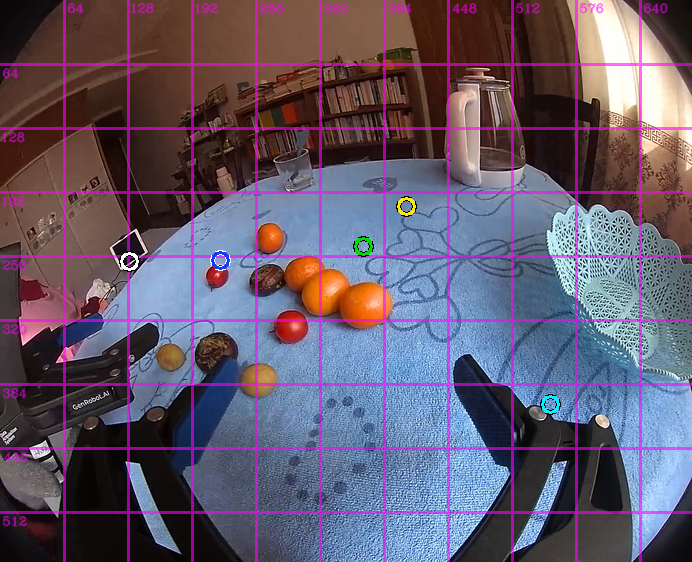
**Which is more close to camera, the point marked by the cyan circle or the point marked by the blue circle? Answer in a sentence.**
Comparing the point marked by the cyan circle and the point marked by the blue circle, the smaller distance from the camera belongs to the point marked by the cyan circle.

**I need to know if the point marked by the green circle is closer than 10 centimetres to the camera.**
no

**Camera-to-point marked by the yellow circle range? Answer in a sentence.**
Seen from the camera, the point marked by the yellow circle lies at a depth of 35.6 centimetres.

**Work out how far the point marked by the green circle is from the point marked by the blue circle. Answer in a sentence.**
Between the point marked by the green circle and the point marked by the blue circle, the distance is 20.7 centimetres.

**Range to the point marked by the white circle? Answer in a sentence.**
The image puts the point marked by the white circle at a depth of 123.2 centimetres.

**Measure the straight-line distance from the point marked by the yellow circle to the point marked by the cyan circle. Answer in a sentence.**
The distance separating the point marked by the yellow circle and the point marked by the cyan circle is roughly 30.4 centimetres.

